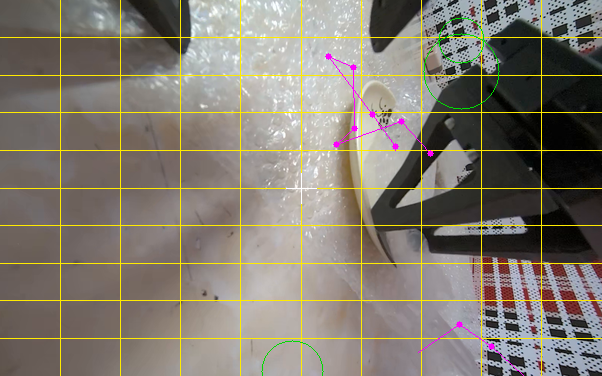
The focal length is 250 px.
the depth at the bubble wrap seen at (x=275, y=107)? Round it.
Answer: 5 in
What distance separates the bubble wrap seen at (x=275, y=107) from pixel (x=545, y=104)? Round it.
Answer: 4 in
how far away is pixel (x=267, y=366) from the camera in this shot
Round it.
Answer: 4 in
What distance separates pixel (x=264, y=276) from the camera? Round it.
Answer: 5 in
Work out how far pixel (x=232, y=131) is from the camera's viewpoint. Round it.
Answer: 4 in
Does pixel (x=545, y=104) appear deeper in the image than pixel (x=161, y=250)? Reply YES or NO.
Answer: YES
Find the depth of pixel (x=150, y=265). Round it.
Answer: 3 in
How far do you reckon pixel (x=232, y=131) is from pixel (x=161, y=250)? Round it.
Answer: 2 in
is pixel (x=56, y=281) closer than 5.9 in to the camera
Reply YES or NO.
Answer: YES
